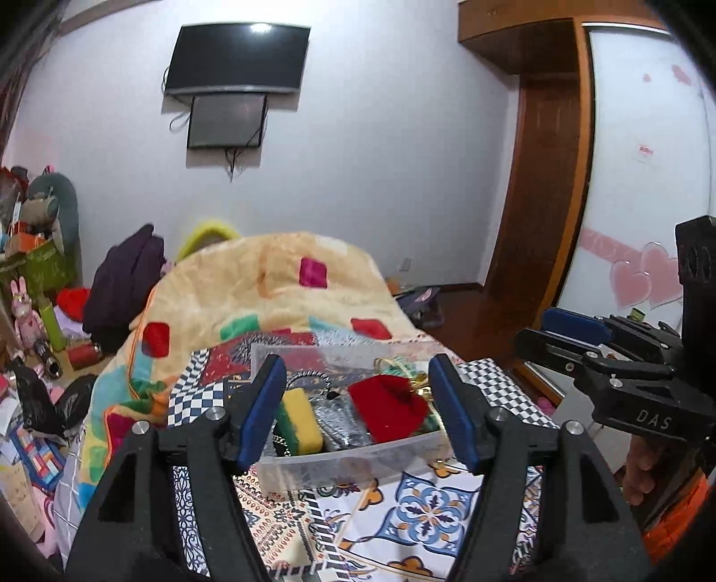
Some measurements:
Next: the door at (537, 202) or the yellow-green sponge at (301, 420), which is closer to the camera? The yellow-green sponge.
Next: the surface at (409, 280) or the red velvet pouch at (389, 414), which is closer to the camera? The red velvet pouch at (389, 414).
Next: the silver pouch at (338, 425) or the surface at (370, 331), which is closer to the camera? The silver pouch at (338, 425).
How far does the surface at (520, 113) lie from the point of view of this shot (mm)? Roughly 1643 mm.
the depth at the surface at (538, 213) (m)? Roughly 1.700 m.
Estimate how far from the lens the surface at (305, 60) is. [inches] Roughly 41.6 in.
